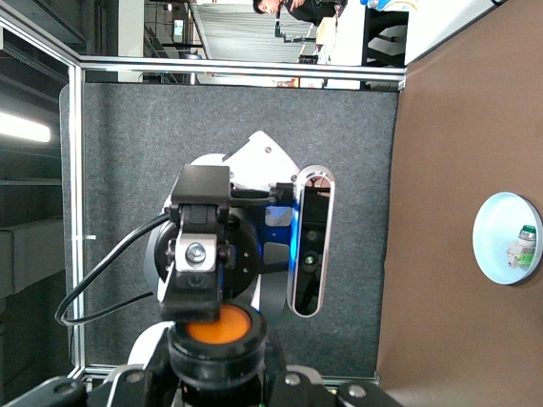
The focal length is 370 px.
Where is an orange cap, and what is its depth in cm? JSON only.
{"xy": [222, 331], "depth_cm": 13.4}
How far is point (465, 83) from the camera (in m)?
0.922
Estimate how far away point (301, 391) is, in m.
0.111
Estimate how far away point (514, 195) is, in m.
0.708
